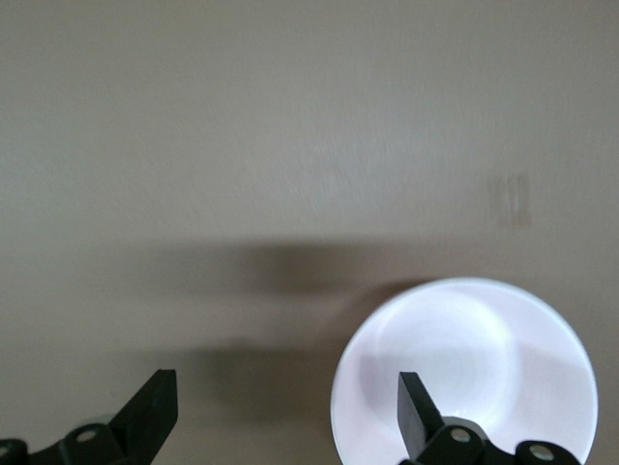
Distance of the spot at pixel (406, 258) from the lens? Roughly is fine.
I'd say 21 centimetres.
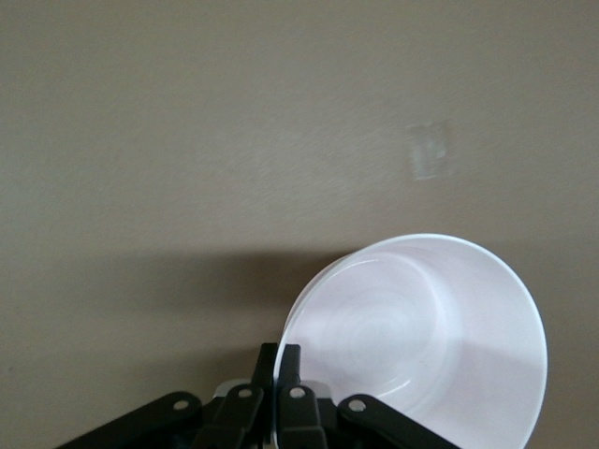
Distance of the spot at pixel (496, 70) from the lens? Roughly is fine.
I'd say 18 centimetres.
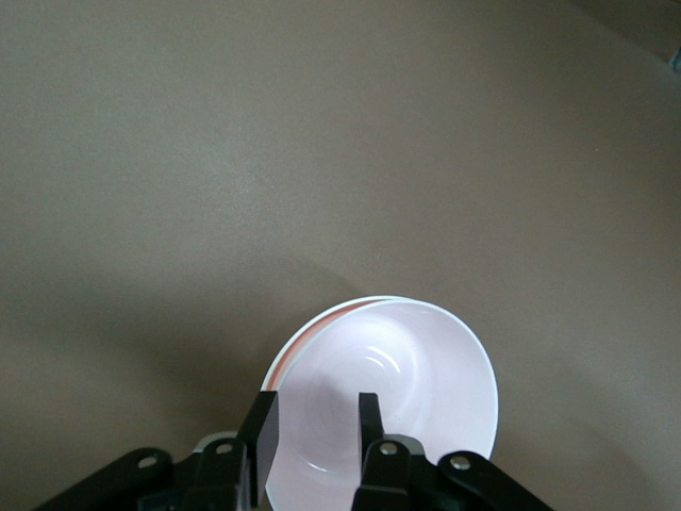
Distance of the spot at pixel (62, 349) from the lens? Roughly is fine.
I'd say 20 centimetres.
